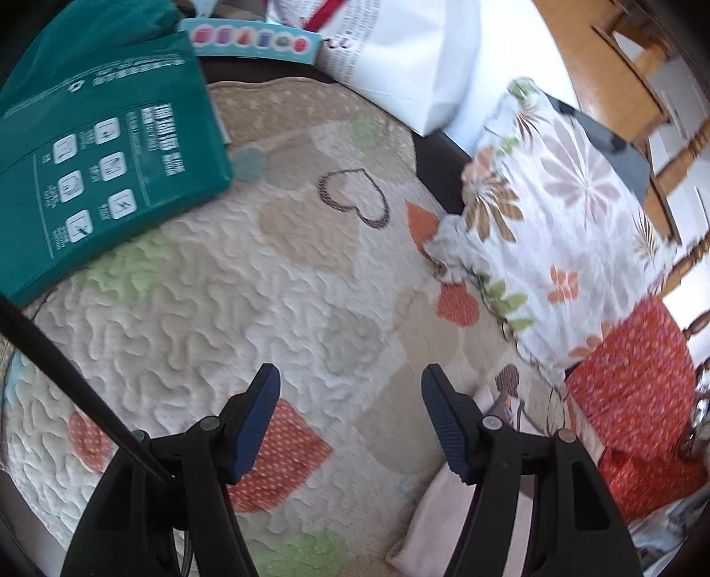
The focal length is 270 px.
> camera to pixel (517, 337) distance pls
39.9 centimetres
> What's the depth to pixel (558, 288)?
34.3 centimetres
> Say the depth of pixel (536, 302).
36.5 centimetres
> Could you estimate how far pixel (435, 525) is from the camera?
19.5 centimetres
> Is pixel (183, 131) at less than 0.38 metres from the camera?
yep
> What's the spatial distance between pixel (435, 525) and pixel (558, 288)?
37.5 centimetres
